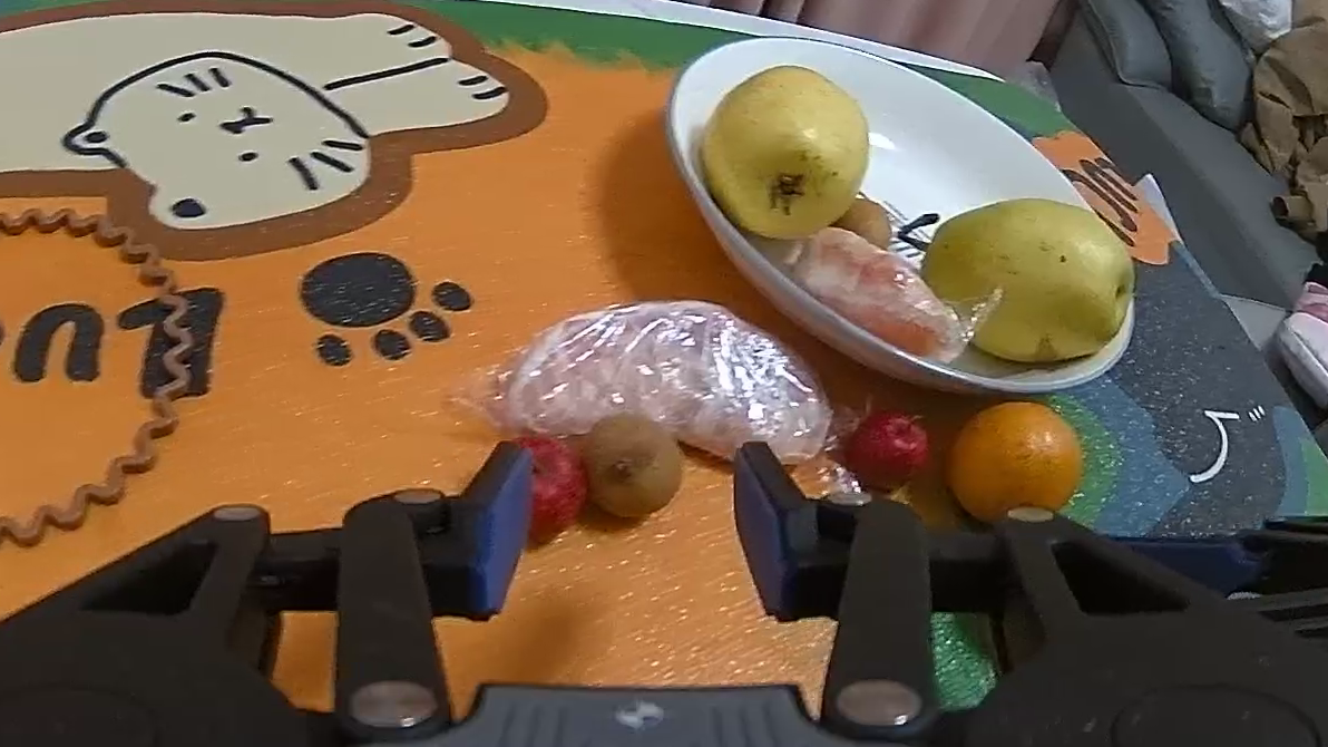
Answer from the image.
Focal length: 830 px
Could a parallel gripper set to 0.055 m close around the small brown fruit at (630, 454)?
yes
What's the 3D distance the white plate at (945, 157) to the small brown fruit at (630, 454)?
0.250 m
